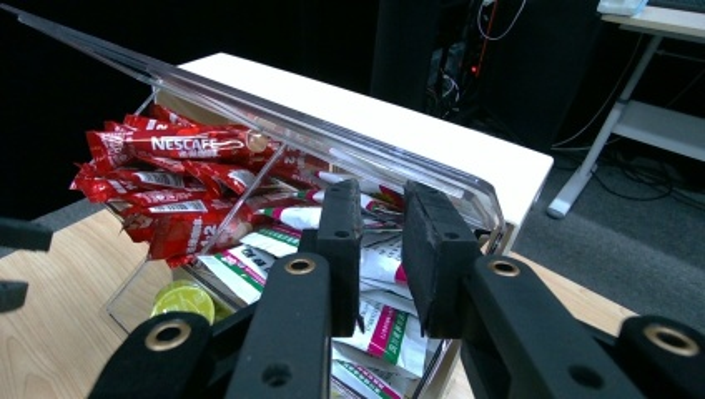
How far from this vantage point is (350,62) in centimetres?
162.8

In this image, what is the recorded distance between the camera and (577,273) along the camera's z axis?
122.6 cm

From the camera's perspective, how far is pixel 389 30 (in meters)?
1.148

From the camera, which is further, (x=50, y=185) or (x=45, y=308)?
(x=50, y=185)

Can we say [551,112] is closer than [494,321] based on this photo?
No

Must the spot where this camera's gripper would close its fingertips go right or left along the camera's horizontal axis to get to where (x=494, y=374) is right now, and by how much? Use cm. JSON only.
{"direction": "right", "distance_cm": 1.8}

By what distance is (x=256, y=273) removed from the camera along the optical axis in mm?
190

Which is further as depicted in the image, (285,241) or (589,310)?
(589,310)

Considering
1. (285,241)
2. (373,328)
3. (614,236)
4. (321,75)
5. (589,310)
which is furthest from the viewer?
(321,75)

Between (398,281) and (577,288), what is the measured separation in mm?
360

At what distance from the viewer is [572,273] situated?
122.6cm

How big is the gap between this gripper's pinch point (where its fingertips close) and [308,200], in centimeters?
11.0

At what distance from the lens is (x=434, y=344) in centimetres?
17.2

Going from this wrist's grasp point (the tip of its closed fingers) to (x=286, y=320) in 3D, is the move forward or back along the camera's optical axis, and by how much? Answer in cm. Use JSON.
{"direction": "back", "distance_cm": 5.4}

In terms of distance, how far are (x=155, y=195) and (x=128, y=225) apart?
0.94 inches

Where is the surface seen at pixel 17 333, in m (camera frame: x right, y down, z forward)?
(-0.351, 0.140, 0.378)

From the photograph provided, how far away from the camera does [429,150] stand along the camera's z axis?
0.616ft

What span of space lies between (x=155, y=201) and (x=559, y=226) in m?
1.513

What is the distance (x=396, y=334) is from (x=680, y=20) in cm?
136.3

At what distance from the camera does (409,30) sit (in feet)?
3.790

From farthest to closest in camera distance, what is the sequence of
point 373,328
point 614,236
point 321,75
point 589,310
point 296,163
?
point 321,75 → point 614,236 → point 589,310 → point 296,163 → point 373,328

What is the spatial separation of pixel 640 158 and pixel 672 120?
0.434m

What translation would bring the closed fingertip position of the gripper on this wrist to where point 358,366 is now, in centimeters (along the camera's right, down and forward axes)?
(-0.6, 6.5, 4.5)

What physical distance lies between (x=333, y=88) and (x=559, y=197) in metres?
1.506

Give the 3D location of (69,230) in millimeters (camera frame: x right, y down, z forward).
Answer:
(-386, 41, 489)

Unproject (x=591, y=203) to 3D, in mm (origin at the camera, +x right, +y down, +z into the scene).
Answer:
(1005, 13, 1499)

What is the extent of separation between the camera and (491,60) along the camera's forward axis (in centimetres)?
178.6
